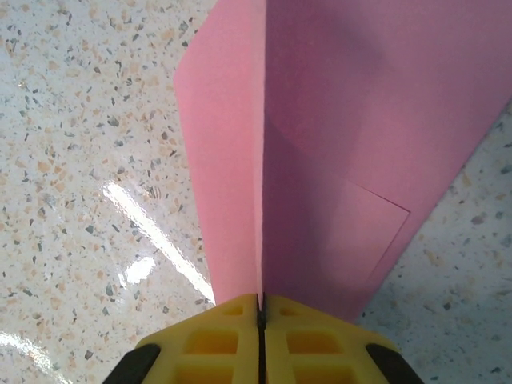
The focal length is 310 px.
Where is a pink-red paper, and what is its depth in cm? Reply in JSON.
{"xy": [333, 115], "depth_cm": 9.8}
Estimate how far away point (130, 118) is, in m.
0.111
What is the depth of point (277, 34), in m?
0.102
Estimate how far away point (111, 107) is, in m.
0.113
